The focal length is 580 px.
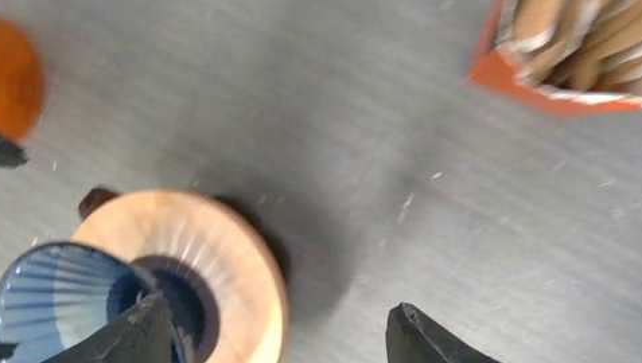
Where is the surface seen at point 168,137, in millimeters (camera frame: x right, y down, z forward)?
(-96, -27, 366)

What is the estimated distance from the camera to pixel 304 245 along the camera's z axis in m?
0.351

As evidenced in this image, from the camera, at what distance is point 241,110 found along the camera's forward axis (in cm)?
35.5

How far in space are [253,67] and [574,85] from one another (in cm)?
19.9

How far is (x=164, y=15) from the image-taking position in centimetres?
36.2

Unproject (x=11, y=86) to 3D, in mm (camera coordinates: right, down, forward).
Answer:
(-197, -60, 365)

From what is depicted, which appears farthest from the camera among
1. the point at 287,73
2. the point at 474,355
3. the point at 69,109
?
the point at 69,109

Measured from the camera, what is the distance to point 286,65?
347 millimetres

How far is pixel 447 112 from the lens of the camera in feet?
1.078

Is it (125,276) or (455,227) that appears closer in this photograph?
(125,276)

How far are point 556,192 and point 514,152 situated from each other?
0.031 meters

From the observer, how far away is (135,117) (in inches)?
14.58

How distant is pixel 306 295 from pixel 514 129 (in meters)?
0.151

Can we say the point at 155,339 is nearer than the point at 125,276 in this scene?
Yes

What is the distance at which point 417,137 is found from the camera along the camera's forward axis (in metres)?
0.333

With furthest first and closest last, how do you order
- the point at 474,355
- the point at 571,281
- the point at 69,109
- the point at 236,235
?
the point at 69,109 > the point at 571,281 > the point at 236,235 > the point at 474,355

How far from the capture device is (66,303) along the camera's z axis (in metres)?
0.252

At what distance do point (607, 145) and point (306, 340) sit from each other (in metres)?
0.200

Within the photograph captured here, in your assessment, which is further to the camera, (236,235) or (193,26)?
(193,26)

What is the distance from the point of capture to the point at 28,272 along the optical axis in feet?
0.740

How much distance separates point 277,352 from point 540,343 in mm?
157

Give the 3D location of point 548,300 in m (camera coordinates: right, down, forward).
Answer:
(0.125, 0.066, 0.321)

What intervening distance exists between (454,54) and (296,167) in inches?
4.22
